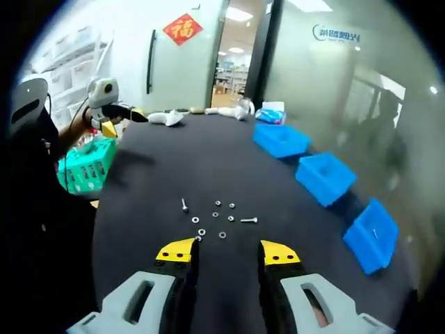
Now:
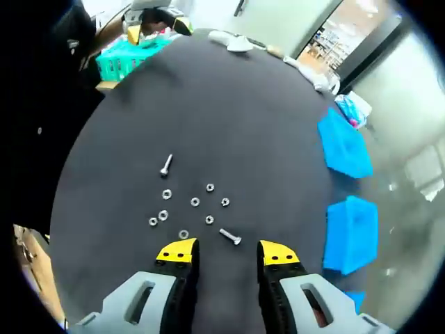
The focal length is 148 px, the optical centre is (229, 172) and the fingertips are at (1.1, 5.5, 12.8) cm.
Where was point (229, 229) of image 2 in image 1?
[246, 217]
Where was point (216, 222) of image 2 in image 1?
[236, 217]
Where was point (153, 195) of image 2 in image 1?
[187, 225]
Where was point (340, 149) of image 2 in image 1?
[278, 143]
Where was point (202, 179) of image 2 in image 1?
[211, 200]
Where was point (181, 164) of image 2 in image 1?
[193, 199]
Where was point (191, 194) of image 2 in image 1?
[210, 211]
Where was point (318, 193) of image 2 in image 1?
[283, 175]
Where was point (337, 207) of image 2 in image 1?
[300, 171]
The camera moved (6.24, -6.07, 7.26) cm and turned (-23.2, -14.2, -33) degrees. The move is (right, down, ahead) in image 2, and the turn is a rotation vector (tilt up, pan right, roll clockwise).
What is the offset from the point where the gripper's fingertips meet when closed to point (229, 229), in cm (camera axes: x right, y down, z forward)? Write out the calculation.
In image 1: (246, 217)
Lens distortion: small
Corrected for the turn = (246, 217) rotated by (23.2, 14.2, 33) degrees = (271, 172)
Shift in y = 172 - 229 = -57 px
Pixels from centre = 172 - 172 = 0 px
Depth = (focal length · move down - pixels from centre · move ahead) / shift = (148 · (-6.07) - 0 · 7.26) / (-57) = (-898.36 - 0) / (-57) = -898.36 / (-57) = 15.8 cm
Right of the camera ≈ 0.0 cm
Down from the camera ≈ 6.5 cm
From the fingertips = (right, down, depth) - fingertips = (0.0, 6.5, 15.8) - (1.1, 5.5, 12.8) = (-1.1, 1.0, 3.0) cm
Between the fingers? no
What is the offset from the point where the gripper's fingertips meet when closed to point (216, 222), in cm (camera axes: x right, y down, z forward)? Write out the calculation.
In image 1: (236, 217)
Lens distortion: small
Corrected for the turn = (236, 217) rotated by (23.2, 14.2, 33) degrees = (262, 166)
Shift in y = 166 - 222 = -56 px
Pixels from centre = 166 - 172 = -6 px
Depth = (focal length · move down - pixels from centre · move ahead) / shift = (148 · (-6.07) - (-6) · 7.26) / (-56) = (-898.36 - (-43.56)) / (-56) = -854.8 / (-56) = 15.3 cm
Right of the camera ≈ -1.4 cm
Down from the camera ≈ 5.4 cm
From the fingertips = (right, down, depth) - fingertips = (-1.4, 5.4, 15.3) - (1.1, 5.5, 12.8) = (-2.5, -0.1, 2.5) cm
Between the fingers? no
